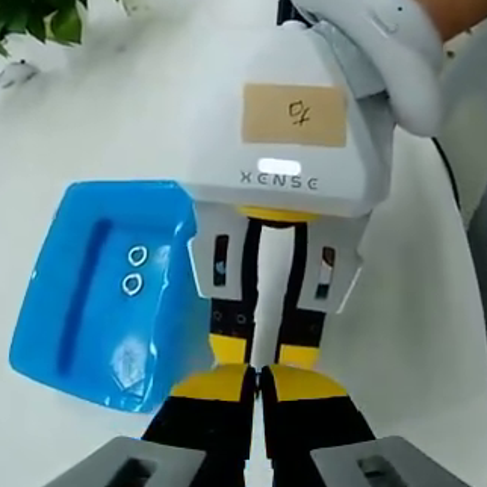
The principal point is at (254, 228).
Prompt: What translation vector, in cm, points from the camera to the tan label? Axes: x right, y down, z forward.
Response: (0.6, -2.6, 7.5)

